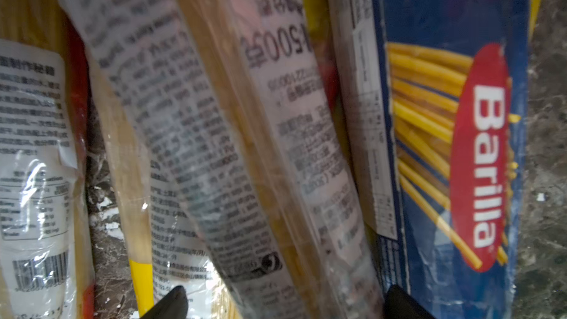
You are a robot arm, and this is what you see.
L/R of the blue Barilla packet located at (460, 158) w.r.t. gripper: Right.
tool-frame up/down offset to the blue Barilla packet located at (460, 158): 6.0 cm up.
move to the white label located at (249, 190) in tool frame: 1.1 cm left; 5.6 cm up; 0.7 cm back.
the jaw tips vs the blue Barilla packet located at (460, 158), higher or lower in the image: Lower.
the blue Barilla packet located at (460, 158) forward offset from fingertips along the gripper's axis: 0.8 cm.
